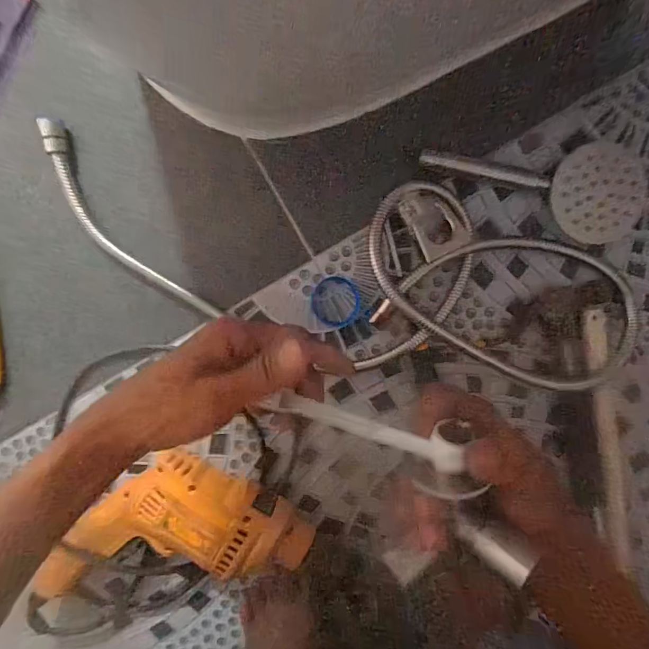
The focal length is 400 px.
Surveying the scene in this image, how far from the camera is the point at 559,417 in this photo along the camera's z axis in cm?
41.8

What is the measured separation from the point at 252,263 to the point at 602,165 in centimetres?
34.9

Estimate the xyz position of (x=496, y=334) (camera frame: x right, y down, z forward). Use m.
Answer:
(0.176, 0.010, 0.411)

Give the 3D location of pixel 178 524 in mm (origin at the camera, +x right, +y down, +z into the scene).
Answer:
(-134, 183, 366)

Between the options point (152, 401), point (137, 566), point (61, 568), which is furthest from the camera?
point (137, 566)

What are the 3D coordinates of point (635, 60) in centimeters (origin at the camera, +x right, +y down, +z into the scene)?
(29.7, -25.2, 38.3)

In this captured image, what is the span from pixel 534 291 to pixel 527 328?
3.8cm

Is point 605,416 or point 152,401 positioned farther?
point 605,416

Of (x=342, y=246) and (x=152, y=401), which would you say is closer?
(x=152, y=401)

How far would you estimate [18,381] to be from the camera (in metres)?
0.409

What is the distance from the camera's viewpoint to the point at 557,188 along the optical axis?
1.244 ft

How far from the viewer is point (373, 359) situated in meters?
0.411

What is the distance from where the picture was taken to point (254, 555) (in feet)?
1.188

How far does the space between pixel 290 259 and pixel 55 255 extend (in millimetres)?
234

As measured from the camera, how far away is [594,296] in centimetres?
39.6

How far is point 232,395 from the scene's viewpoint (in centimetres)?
21.5

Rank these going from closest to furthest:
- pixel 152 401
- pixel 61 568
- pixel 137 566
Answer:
pixel 152 401, pixel 61 568, pixel 137 566

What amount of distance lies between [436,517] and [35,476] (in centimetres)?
21.5

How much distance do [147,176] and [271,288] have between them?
166 millimetres

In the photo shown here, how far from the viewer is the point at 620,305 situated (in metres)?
0.394

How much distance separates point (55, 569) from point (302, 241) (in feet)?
1.306

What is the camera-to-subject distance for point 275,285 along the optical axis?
1.333ft
